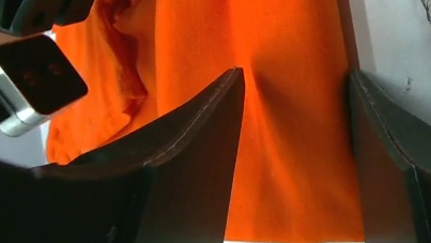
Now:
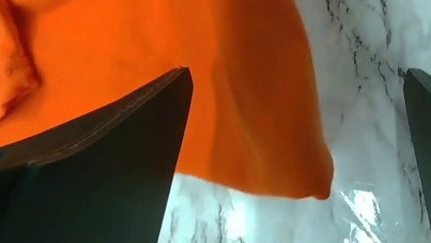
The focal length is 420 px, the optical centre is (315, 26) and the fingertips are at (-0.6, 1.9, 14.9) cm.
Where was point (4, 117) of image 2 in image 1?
[129, 124]
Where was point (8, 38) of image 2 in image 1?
[117, 61]
